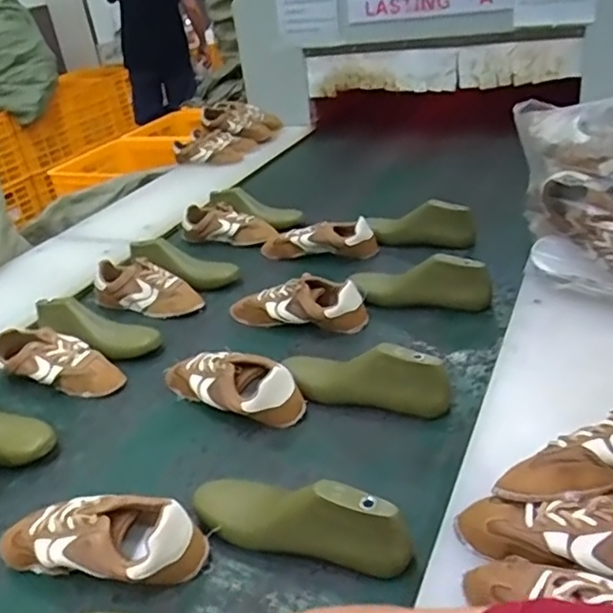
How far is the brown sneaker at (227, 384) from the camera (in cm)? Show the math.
Edges: (168, 367), (305, 411)
True size across the line of sight ≈ 20.8 cm
Apparent size = √((305 − 168)² + (411 − 367)²) = 144 px
Focal length ≈ 630 px
Depth = focal length × true size ÷ apparent size = 630 × 20.8 ÷ 144 = 91.0 cm
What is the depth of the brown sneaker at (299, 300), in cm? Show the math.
Edges: (229, 307), (369, 319)
True size across the line of sight ≈ 24.4 cm
Apparent size = √((369 − 229)² + (319 − 307)²) = 141 px
Depth = focal length × true size ÷ apparent size = 630 × 24.4 ÷ 141 = 109.0 cm
